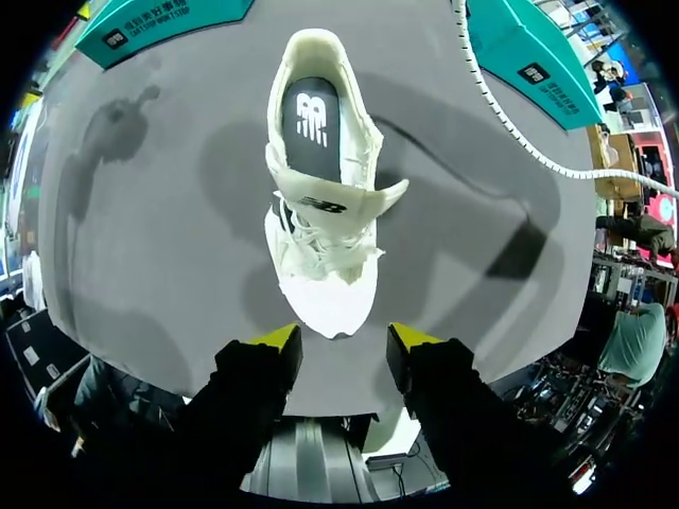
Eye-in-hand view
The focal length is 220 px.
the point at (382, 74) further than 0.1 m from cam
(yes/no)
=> Yes.
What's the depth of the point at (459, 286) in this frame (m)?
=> 0.287 m, roughly.
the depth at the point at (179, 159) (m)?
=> The camera is 0.213 m from the point at (179, 159).
